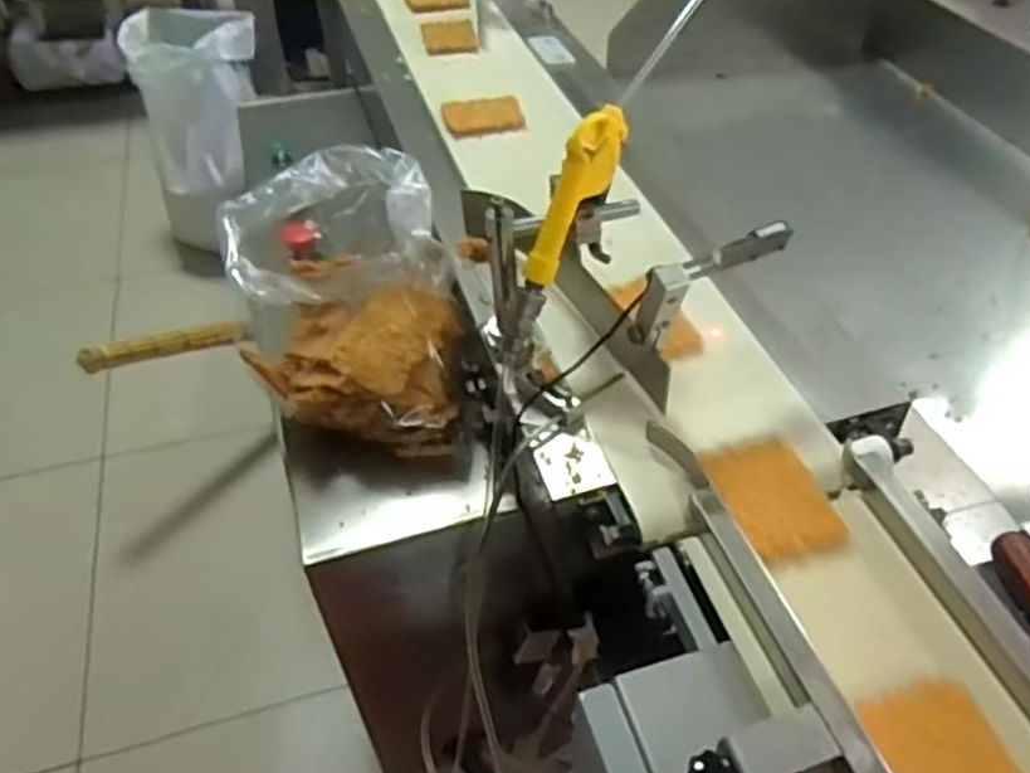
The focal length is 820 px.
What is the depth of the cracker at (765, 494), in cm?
54.5
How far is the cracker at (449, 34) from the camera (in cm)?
108.8
